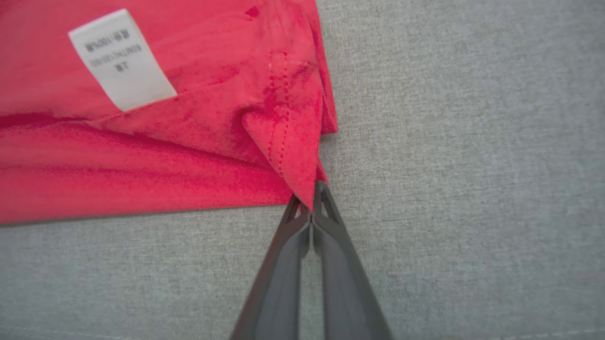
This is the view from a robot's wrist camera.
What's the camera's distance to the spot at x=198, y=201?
10.9 cm
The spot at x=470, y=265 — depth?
9.0 cm
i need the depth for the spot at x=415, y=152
9.9 cm
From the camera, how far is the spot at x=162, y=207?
11.0 cm
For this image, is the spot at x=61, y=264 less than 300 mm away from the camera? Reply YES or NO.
YES
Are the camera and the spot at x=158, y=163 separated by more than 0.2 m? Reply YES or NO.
NO
